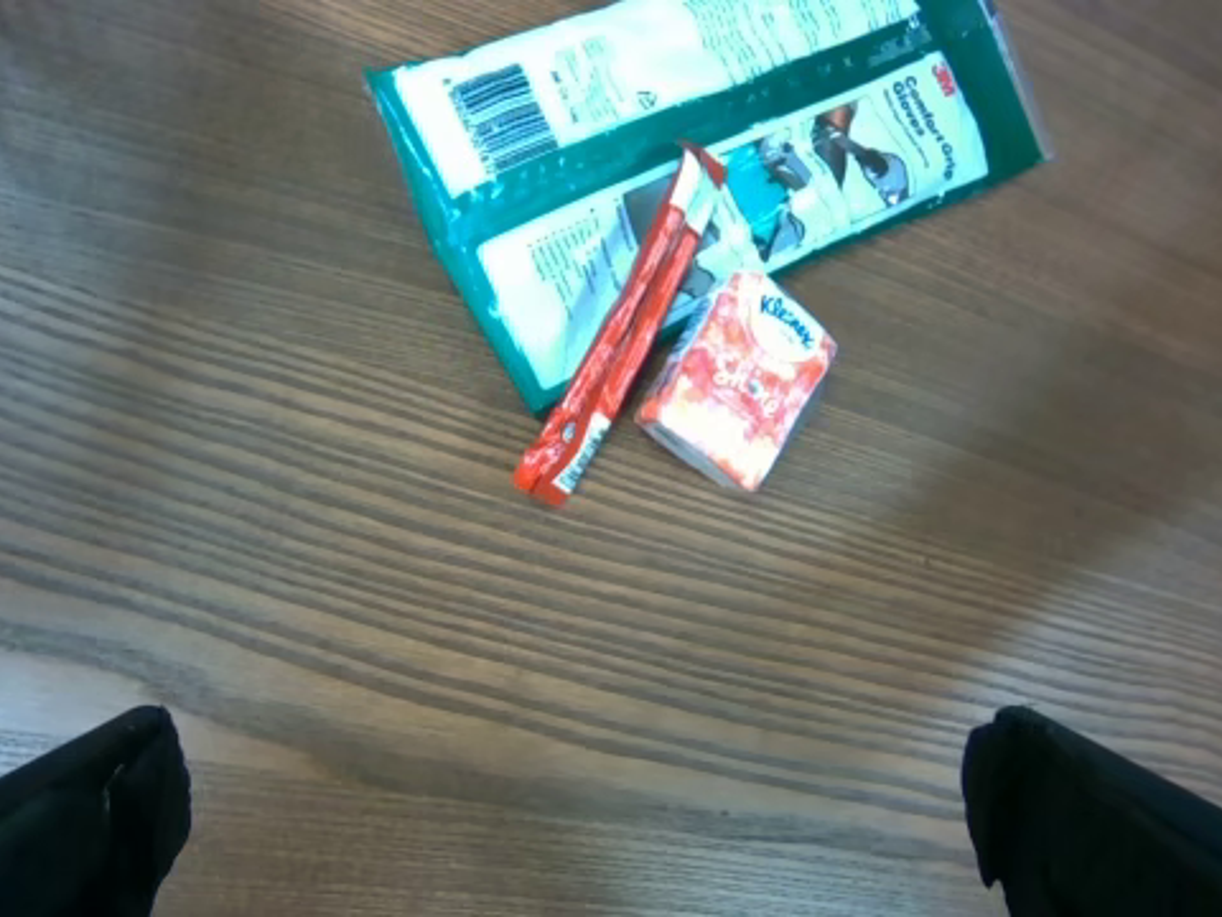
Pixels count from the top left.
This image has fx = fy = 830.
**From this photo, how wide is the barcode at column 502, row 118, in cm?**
About 2.9 cm.

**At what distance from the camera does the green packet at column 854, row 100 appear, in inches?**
I'd say 14.1 in.

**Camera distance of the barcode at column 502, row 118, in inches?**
It's roughly 12.3 in from the lens.

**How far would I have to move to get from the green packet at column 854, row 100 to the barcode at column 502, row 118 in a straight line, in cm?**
~15.8 cm

